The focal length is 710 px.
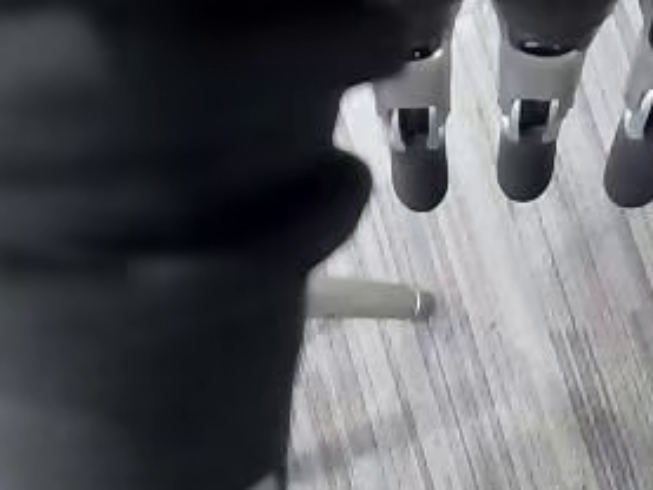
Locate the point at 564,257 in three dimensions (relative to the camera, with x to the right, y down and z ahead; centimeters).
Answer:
(21.6, 1.1, 63.1)

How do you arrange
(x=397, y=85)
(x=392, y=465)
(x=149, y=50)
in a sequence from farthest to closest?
(x=392, y=465), (x=397, y=85), (x=149, y=50)

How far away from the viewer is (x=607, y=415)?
0.591m

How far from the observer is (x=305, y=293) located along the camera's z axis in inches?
2.66

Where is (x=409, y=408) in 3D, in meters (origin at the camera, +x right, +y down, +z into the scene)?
(0.083, 0.165, 0.699)

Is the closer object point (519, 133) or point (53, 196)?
point (53, 196)

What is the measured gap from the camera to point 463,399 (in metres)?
0.669

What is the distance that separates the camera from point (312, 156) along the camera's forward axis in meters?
0.061

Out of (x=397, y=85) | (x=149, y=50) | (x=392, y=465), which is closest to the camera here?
(x=149, y=50)

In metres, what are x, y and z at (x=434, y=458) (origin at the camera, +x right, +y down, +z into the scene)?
(0.107, 0.211, 0.677)

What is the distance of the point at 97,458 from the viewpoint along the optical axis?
0.212 ft

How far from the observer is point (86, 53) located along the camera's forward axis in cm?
5.0

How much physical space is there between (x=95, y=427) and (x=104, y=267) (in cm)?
1.6

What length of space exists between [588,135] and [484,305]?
0.179 metres

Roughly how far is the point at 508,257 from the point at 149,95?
63.7 cm

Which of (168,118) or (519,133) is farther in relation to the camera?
(519,133)

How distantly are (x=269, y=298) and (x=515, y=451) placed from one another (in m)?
0.626

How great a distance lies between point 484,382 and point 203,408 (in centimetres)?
62.5

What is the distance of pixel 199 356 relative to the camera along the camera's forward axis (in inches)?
2.45

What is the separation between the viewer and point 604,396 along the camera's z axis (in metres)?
0.595

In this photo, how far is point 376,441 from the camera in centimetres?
71.6

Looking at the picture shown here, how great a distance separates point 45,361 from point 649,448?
2.009 ft

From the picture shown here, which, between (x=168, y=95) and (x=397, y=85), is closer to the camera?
(x=168, y=95)
